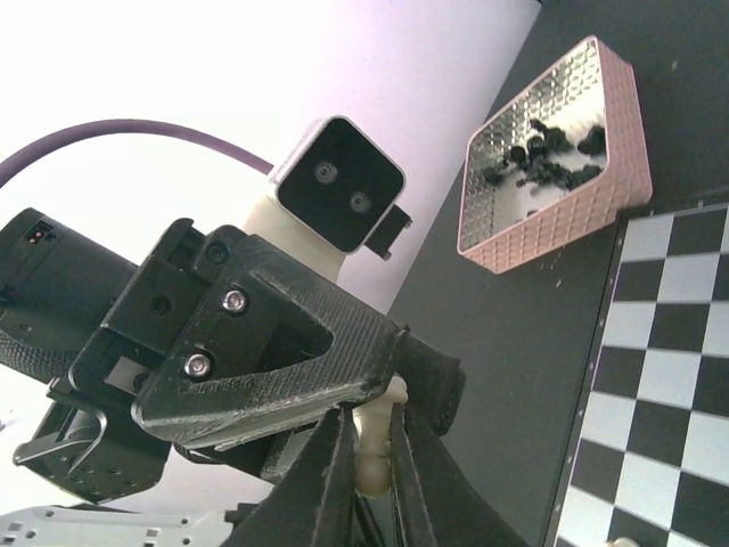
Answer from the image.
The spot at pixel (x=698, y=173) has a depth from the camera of 31.0 centimetres.
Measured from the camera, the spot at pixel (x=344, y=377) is 8.8 centimetres away.
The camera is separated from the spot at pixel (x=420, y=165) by 68.8 centimetres.
